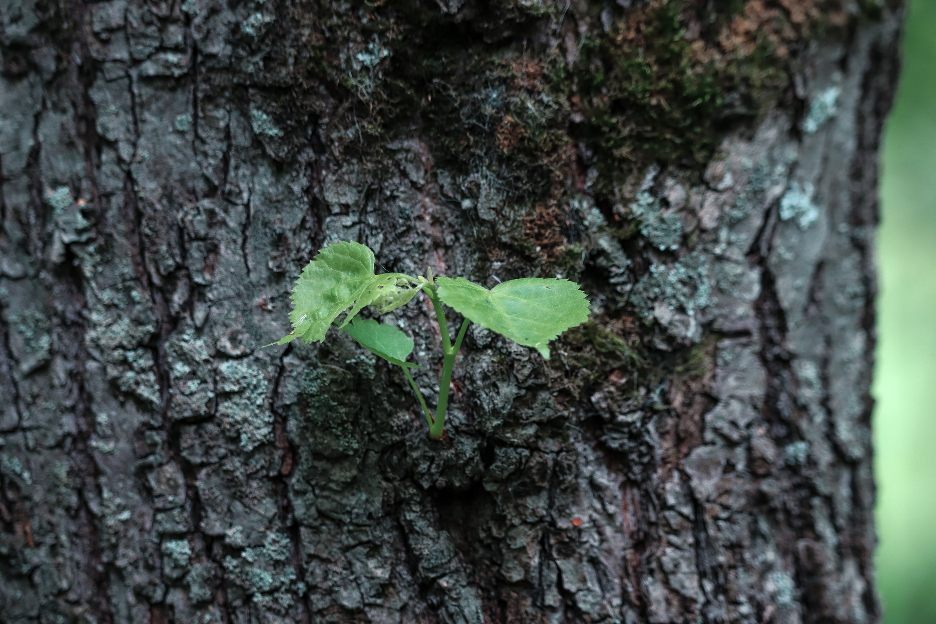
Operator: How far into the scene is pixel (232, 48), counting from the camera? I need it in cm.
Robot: About 22.8 cm.
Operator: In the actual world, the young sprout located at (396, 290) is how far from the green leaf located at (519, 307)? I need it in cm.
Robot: About 4.0 cm.
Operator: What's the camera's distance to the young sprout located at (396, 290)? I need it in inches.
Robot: About 7.3 in.
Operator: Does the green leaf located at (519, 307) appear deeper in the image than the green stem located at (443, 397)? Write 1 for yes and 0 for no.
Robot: 0
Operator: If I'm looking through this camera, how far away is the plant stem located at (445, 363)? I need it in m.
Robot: About 0.200 m.
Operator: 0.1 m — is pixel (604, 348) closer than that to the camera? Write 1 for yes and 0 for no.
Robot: 0
